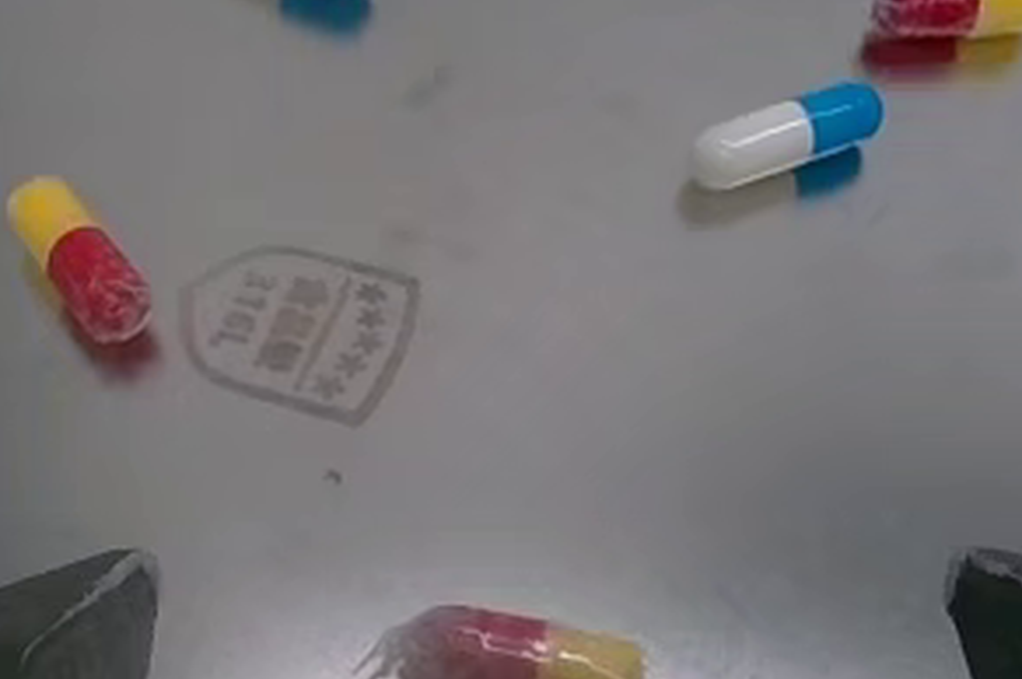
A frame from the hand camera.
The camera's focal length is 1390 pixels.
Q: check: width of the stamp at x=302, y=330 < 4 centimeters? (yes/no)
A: yes
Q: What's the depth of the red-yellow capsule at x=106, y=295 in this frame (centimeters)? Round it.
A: 14 centimeters
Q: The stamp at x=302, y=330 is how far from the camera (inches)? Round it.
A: 6 inches
